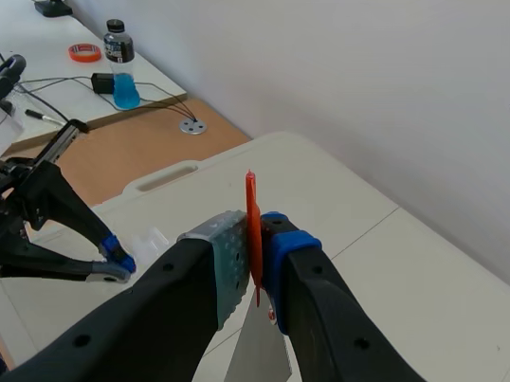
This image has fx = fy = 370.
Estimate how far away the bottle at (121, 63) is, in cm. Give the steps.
True size ≈ 23.0 cm
Edges: (113, 19), (129, 108)
Size in pixels = √((129 - 113)² + (108 - 19)²) = 90 px
Distance = focal length · true size / size in pixels = 370 · 23.0 / 90 = 94.6 cm
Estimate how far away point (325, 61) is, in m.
0.740
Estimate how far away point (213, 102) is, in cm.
108.5
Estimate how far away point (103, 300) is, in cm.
43.2
